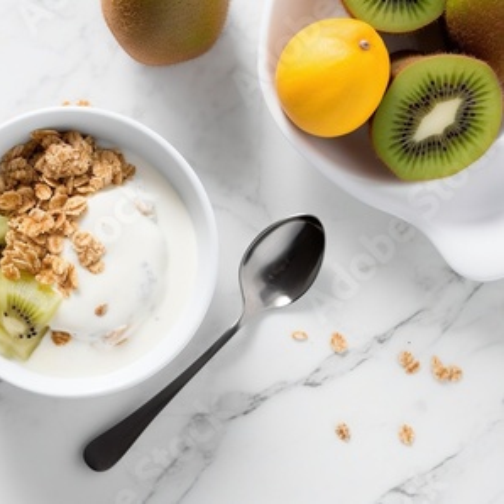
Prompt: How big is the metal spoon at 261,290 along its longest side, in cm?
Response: 15.5

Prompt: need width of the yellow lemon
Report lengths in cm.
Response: 5.2

